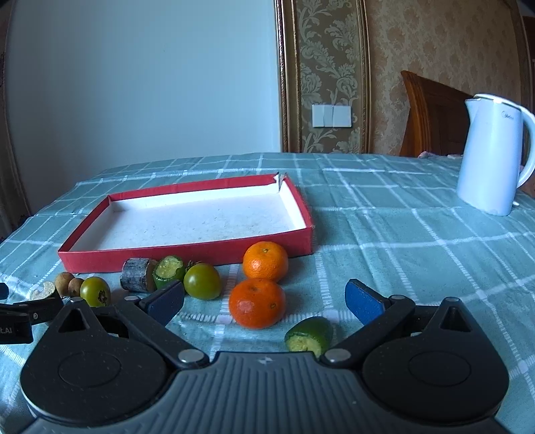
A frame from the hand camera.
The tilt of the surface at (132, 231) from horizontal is 1 degree.
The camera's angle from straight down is 63 degrees.
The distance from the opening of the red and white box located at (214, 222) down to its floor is 3.2 cm.
